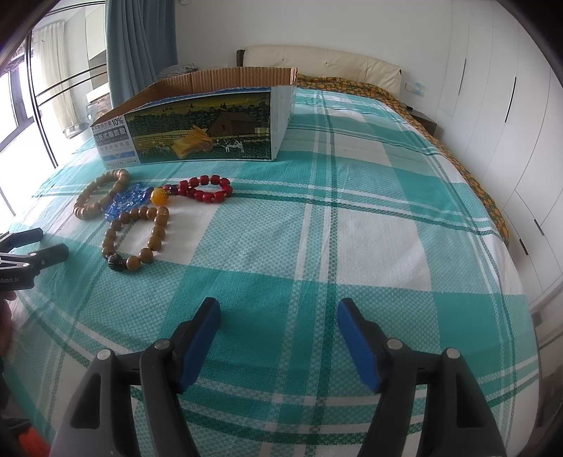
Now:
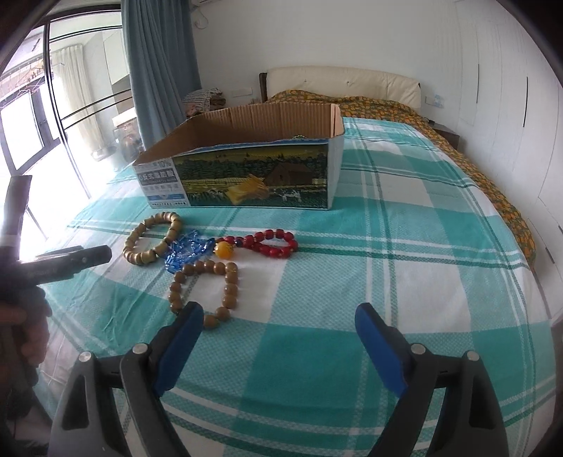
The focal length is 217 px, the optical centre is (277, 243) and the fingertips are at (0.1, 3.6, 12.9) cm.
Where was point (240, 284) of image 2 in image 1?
[169, 228]
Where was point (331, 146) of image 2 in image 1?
[274, 95]
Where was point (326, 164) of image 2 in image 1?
[268, 113]
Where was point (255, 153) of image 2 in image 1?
[199, 104]
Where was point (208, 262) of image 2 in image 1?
[143, 208]
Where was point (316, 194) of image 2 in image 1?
[259, 144]
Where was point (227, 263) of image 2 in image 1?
[159, 208]
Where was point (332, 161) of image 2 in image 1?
[276, 110]
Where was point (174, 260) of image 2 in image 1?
[114, 209]
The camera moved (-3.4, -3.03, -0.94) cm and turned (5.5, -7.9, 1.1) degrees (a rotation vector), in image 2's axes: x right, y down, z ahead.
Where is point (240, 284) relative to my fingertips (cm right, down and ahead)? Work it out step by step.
Match in image 1: (169, 228)
Lens distortion: too large to triangulate
Depth ≈ 18.3 cm
Right of the camera ≈ -3.2 cm
Down from the camera ≈ 3.6 cm
From the fingertips = (right, down, depth) − fingertips = (-3.2, 3.6, 18.3) − (0.1, 3.6, 12.9) = (-3.3, 0.0, 5.4) cm
Between the fingers? no
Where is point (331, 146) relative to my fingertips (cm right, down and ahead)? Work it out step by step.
Match in image 1: (274, 95)
Lens distortion: too large to triangulate
Depth ≈ 19.3 cm
Right of the camera ≈ 5.3 cm
Down from the camera ≈ -9.5 cm
From the fingertips = (right, down, depth) − fingertips = (5.3, -9.5, 19.3) − (0.1, 3.6, 12.9) = (5.2, -13.1, 6.4) cm
Between the fingers? no
